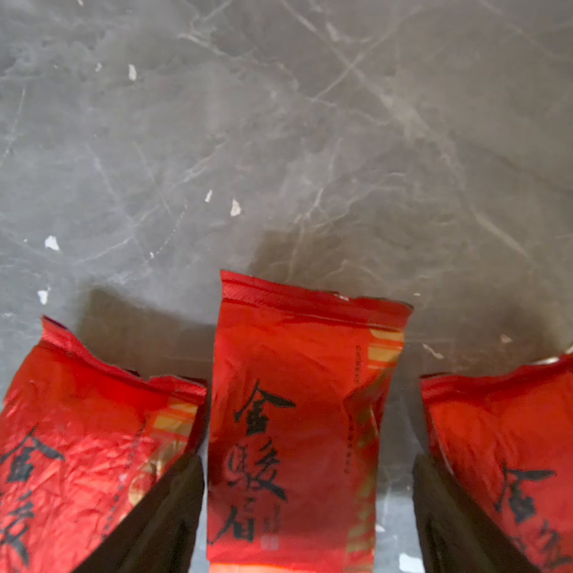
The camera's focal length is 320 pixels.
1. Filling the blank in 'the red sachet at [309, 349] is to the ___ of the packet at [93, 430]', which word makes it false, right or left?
left
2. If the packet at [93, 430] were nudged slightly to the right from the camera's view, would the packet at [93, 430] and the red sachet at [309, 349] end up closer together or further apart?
closer together
